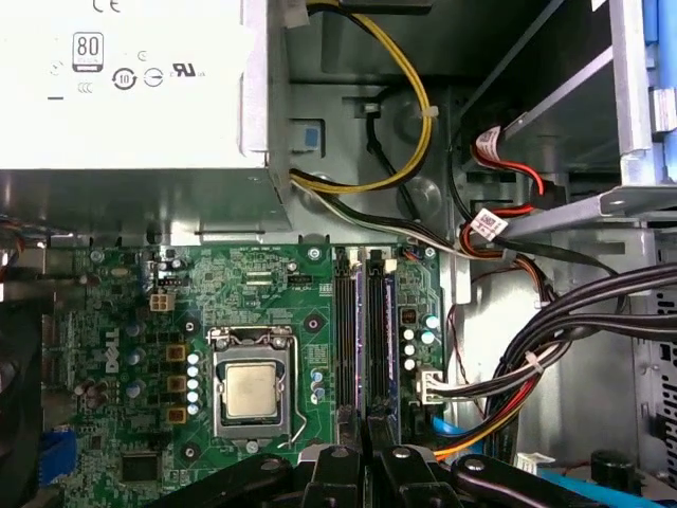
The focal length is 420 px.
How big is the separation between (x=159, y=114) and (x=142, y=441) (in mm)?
210

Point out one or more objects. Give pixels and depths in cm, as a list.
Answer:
- silver processor chip (252, 391): 24.9 cm
- green motherboard (266, 287): 26.0 cm

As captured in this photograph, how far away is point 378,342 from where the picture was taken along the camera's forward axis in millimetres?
255

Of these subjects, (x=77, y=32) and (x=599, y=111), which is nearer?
(x=77, y=32)

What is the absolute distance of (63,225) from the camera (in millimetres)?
228

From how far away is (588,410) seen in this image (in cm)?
28.5

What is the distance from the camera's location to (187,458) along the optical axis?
0.250 m

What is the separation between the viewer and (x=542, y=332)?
213 mm

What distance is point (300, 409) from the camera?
0.838 feet

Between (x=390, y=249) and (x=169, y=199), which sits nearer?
(x=169, y=199)

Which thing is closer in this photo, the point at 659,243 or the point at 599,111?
the point at 599,111

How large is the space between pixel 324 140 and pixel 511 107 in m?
0.120

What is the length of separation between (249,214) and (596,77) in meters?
0.151

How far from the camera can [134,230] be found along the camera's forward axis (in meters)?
0.248

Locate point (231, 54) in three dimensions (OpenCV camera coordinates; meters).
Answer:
(-0.031, -0.060, 0.122)

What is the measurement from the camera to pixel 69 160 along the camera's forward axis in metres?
0.118

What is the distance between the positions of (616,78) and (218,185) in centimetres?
13.0

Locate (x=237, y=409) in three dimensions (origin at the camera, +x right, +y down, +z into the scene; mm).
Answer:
(-59, 89, 248)
